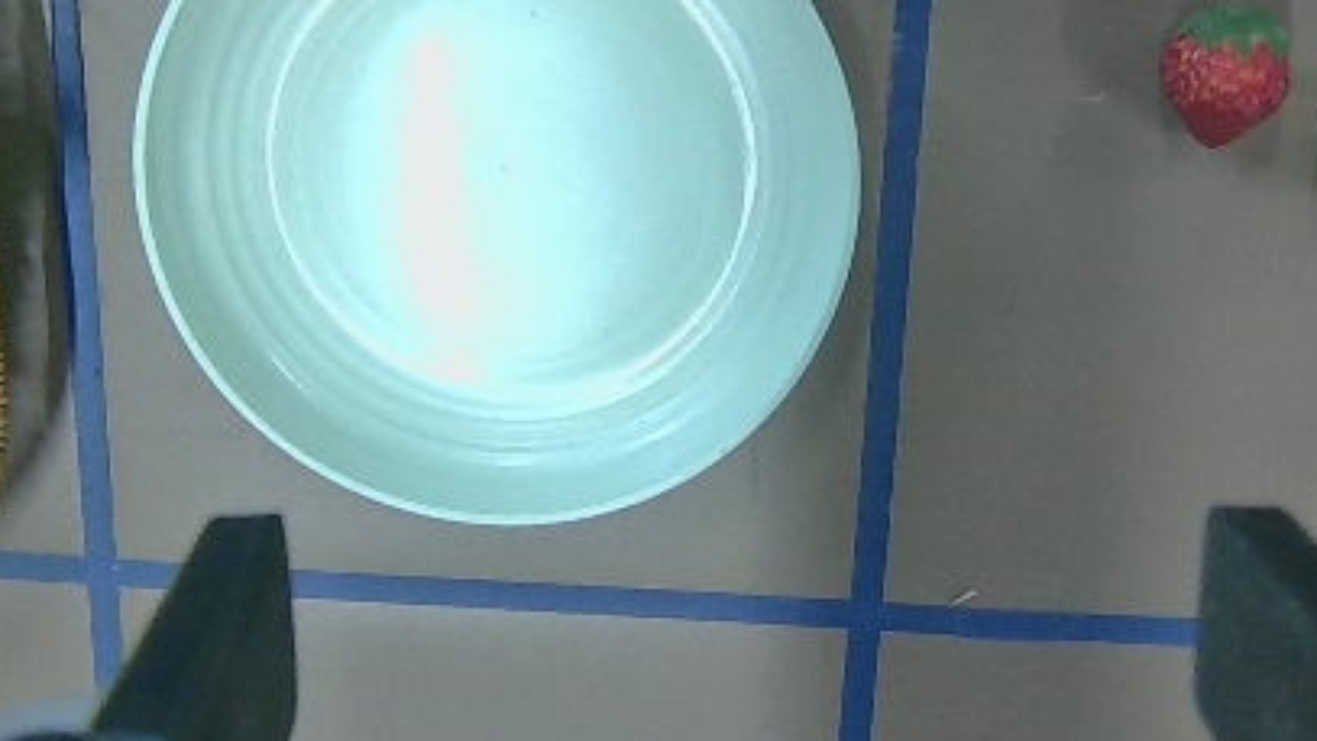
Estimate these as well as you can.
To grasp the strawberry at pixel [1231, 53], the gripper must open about 32 mm.
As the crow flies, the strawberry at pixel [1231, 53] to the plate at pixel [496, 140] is 196 mm.
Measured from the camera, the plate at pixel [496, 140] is 424 mm away.
